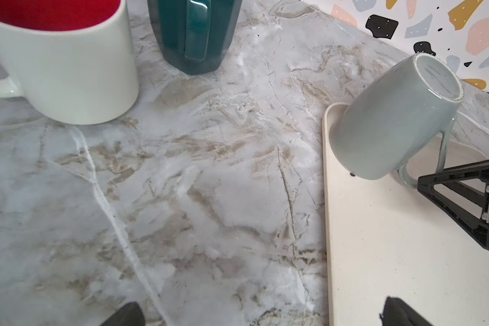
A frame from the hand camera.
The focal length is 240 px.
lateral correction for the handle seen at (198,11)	4 centimetres left
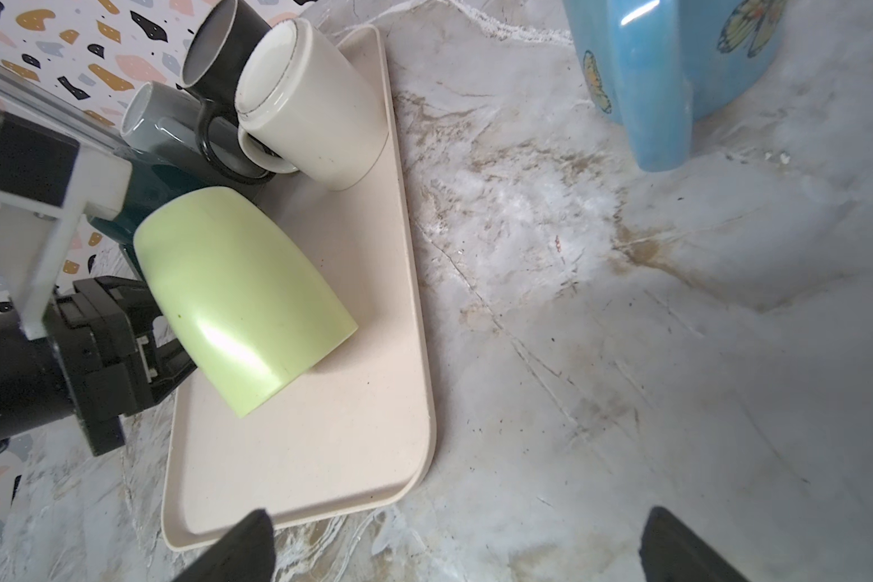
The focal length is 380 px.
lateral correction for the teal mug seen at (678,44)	6 centimetres right
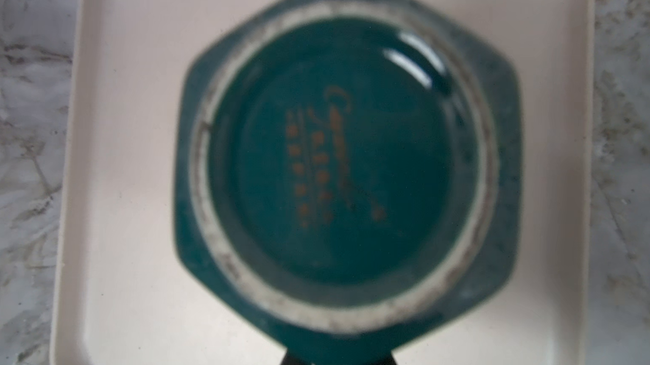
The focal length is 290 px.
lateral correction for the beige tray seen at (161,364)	10 centimetres left
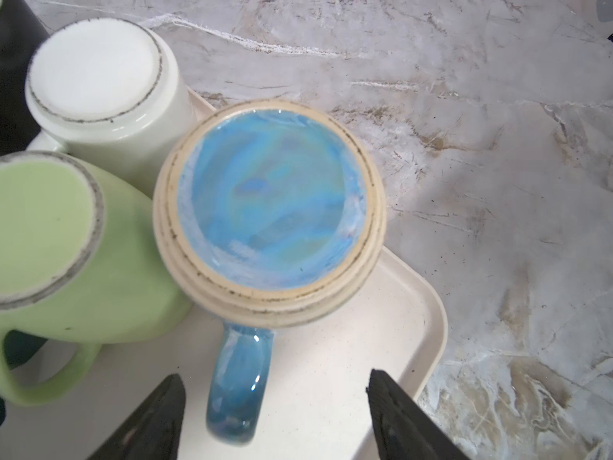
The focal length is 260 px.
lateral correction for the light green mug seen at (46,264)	8 centimetres left
